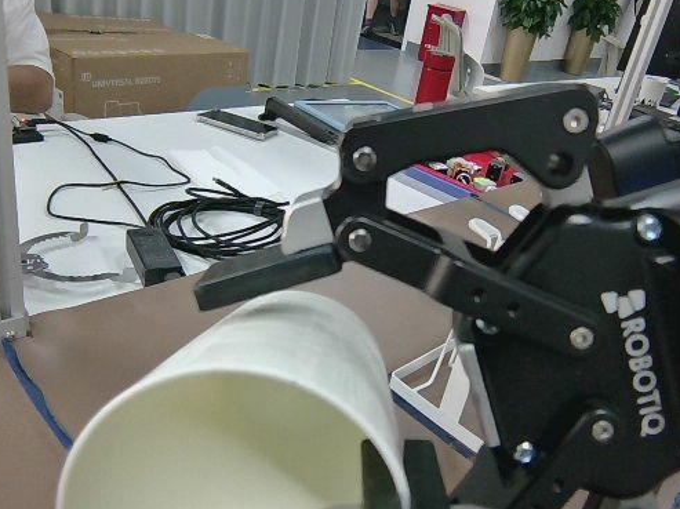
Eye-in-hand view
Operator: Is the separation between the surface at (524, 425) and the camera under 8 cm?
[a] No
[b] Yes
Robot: [a] No
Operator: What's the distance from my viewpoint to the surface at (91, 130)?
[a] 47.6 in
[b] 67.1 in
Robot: [a] 47.6 in
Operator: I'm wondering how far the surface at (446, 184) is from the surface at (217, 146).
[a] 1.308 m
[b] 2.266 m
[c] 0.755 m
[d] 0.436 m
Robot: [d] 0.436 m
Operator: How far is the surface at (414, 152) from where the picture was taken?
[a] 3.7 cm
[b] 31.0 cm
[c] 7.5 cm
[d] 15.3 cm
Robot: [d] 15.3 cm
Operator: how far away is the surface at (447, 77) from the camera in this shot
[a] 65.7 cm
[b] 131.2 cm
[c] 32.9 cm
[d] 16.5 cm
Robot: [b] 131.2 cm
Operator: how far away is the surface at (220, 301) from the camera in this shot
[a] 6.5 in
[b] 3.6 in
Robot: [a] 6.5 in
